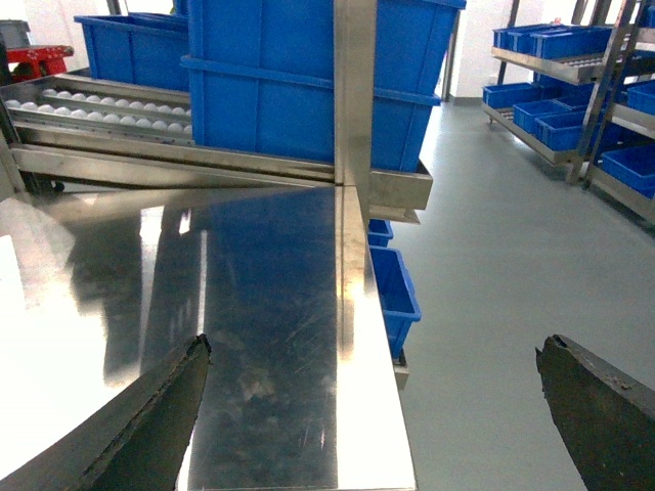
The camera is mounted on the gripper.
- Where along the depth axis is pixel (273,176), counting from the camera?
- 776 millimeters
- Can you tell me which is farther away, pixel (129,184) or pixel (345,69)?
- pixel (129,184)
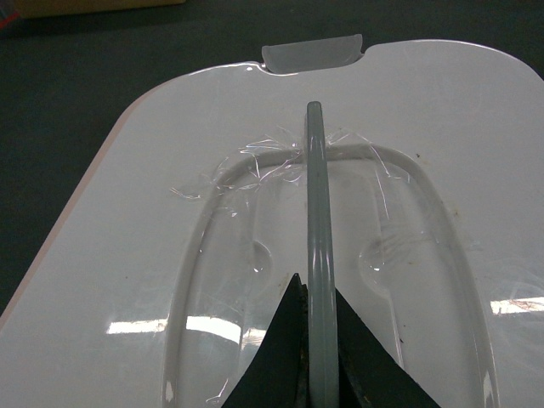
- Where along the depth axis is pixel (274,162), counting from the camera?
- 160 millimeters
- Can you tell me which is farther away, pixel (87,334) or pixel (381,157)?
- pixel (381,157)
